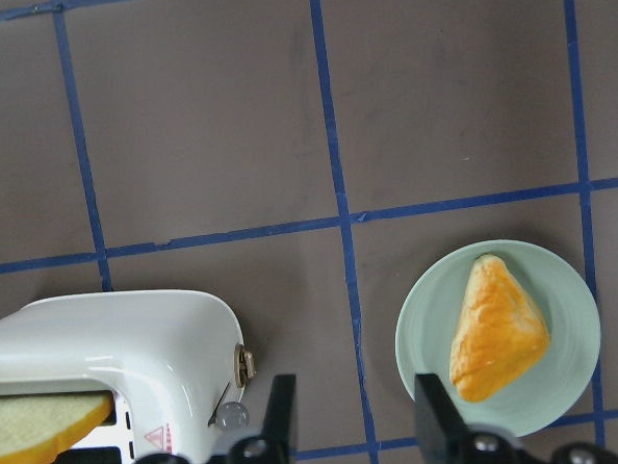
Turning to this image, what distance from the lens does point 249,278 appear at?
0.488 m

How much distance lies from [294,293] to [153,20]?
29.6 centimetres

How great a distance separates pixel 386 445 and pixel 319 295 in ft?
0.579

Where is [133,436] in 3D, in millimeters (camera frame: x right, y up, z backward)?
(-121, -141, -338)

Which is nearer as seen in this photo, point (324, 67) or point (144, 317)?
point (144, 317)

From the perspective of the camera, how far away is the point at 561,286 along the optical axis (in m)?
0.467

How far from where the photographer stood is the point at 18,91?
468mm

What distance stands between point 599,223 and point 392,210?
0.207 meters

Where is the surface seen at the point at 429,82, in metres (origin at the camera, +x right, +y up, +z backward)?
(0.115, 0.143, -0.455)

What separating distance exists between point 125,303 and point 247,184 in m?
0.158

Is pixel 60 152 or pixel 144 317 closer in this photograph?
pixel 144 317

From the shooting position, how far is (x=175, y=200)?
479 millimetres

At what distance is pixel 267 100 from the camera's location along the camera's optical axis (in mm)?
462

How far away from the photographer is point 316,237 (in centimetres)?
48.0

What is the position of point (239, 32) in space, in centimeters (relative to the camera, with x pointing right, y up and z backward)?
(-6.5, 18.9, -45.4)

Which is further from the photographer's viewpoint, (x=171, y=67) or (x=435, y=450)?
(x=171, y=67)

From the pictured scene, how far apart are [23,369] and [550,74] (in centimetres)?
50.6

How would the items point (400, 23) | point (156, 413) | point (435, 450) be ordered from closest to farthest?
point (435, 450) → point (156, 413) → point (400, 23)

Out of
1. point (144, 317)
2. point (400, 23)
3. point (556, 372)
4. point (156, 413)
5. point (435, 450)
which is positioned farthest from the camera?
point (556, 372)

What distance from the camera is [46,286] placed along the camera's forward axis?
19.49 inches

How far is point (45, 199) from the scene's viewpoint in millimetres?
483

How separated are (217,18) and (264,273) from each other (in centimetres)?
24.9

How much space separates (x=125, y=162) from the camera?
1.561 feet
